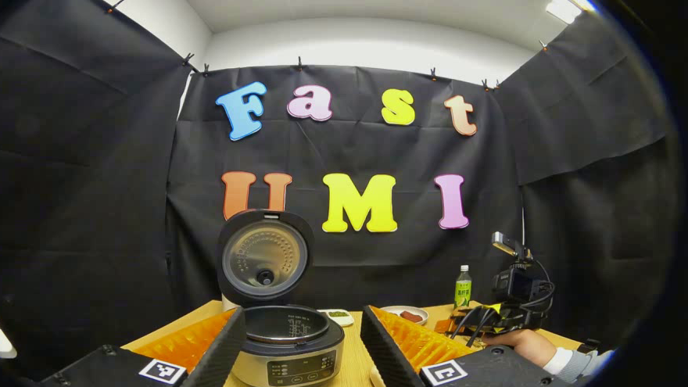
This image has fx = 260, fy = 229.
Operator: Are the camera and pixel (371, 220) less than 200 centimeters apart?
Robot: Yes
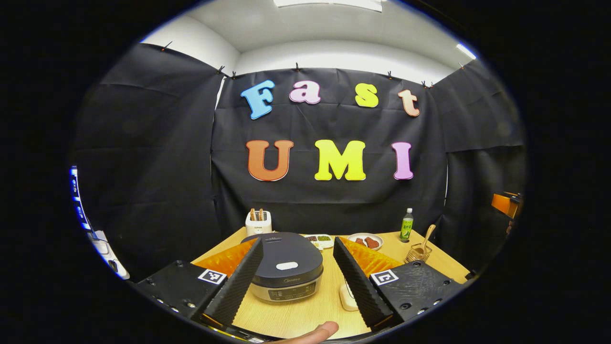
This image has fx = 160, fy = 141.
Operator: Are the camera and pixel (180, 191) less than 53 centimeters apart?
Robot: No
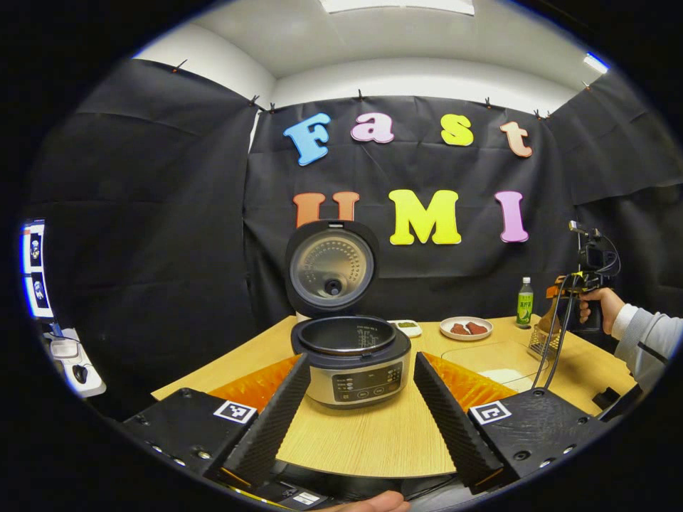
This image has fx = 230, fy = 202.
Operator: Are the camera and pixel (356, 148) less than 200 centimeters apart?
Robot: Yes
